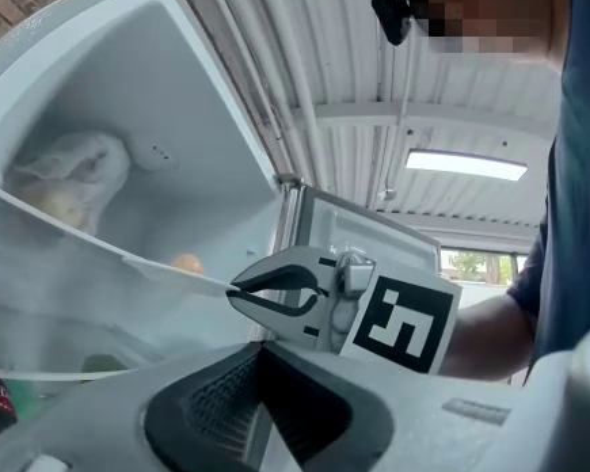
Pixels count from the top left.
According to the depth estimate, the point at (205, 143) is 32 cm from the camera.
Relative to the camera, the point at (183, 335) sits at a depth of 38 cm.
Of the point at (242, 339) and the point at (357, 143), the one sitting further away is the point at (357, 143).
